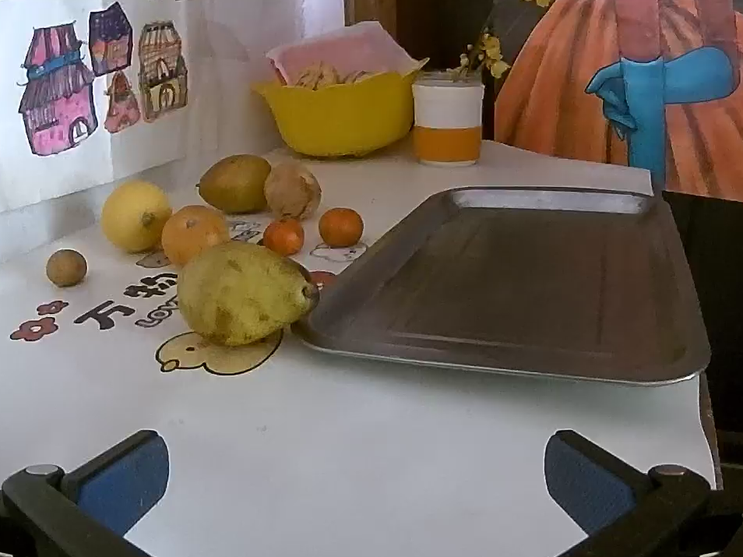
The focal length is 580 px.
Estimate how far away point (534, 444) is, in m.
0.219
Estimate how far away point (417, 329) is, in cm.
31.2
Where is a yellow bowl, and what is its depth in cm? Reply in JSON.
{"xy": [351, 118], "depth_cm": 64.9}
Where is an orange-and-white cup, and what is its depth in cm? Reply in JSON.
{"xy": [447, 97], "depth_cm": 61.9}
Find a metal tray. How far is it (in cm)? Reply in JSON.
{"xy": [520, 280], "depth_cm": 36.2}
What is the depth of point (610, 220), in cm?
44.6
